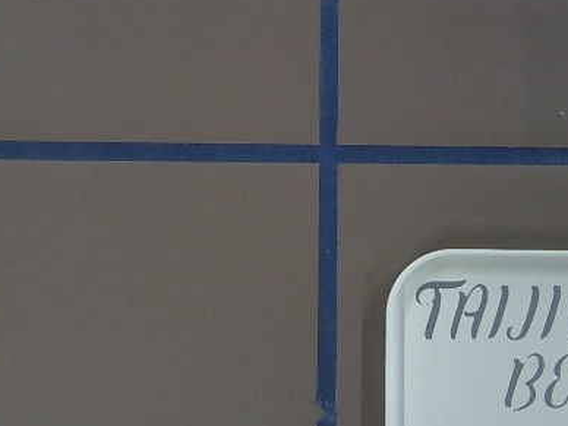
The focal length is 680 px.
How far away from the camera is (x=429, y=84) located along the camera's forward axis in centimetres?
36.4

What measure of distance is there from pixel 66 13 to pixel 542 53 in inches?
10.14

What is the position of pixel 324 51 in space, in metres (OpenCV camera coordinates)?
(0.022, -0.087, 0.365)

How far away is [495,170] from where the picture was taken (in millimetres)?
362

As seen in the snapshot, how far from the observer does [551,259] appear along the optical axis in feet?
1.170

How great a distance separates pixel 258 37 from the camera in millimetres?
366

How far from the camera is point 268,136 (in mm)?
365

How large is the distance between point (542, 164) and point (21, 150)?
10.96 inches

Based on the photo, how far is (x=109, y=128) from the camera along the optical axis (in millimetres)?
367

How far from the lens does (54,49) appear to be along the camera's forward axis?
368 millimetres

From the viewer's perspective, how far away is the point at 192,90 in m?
0.366

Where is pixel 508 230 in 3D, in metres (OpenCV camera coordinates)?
(0.122, 0.010, 0.361)

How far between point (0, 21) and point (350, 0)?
0.186 metres

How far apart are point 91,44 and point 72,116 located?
0.040m

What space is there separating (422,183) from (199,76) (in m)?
0.132

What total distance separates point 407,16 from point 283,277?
0.157m

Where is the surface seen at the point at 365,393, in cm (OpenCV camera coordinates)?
(4.3, 9.5, 36.1)

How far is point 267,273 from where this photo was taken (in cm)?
36.4
